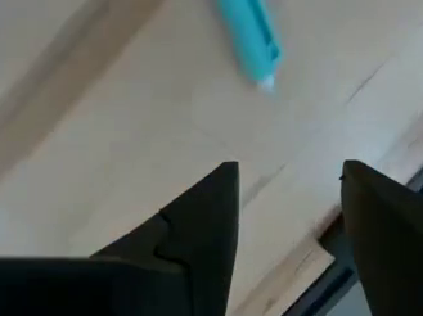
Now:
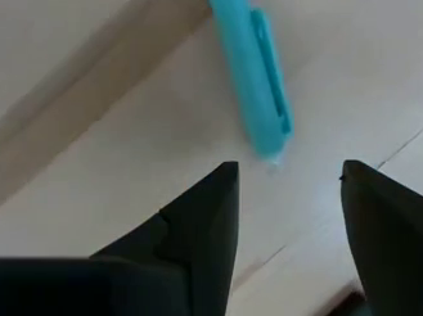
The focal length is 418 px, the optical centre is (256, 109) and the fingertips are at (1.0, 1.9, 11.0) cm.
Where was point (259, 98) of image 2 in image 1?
[247, 31]
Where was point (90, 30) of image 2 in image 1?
out of view
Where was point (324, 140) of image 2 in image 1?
[310, 62]
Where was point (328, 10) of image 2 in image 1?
out of view
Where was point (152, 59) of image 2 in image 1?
[153, 1]
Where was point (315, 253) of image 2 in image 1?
[313, 171]
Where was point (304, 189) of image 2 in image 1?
[296, 109]
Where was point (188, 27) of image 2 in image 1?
out of view
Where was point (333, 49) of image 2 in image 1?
out of view
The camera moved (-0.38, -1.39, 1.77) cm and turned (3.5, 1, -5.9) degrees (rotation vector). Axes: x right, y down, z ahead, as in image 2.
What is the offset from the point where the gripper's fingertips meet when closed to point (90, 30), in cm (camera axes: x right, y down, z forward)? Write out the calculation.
Match in image 1: out of view, so can't triangulate
Estimated depth ≈ 9.4 cm
Right of the camera = (x - centre x) · depth / focal length = (90 - 256) · 9.4 / 418 = -3.7 cm
Down from the camera = (y - centre y) · depth / focal length = (30 - 109) · 9.4 / 418 = -1.8 cm
Offset = (right, down, depth) - fingertips = (-3.7, -1.8, 9.4) - (1.0, 1.9, 11.0) = (-4.7, -3.7, -1.6) cm
Would closing now pinch that exact spot? no
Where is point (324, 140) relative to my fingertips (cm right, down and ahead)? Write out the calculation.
Match in image 1: (310, 62)
Lens distortion: small
Corrected for the turn = (310, 62) rotated by (-3.5, -1, 5.9) degrees = (306, 93)
Disparity in y = 93 - 140 = -47 px
Pixels from centre = 93 - 109 = -16 px
Depth = (focal length · move down - pixels from centre · move ahead) / disparity = (418 · (-1.39) - (-16) · 1.77) / (-47) = (-581.02 - (-28.32)) / (-47) = -552.7 / (-47) = 11.8 cm
Right of the camera = (x - centre x) · depth / focal length = (324 - 256) · 11.8 / 418 = 1.9 cm
Down from the camera = (y - centre y) · depth / focal length = (140 - 109) · 11.8 / 418 = 0.9 cm
Offset = (right, down, depth) - fingertips = (1.9, 0.9, 11.8) - (1.0, 1.9, 11.0) = (0.9, -1.0, 0.8) cm
Would closing now pinch that exact spot? maybe
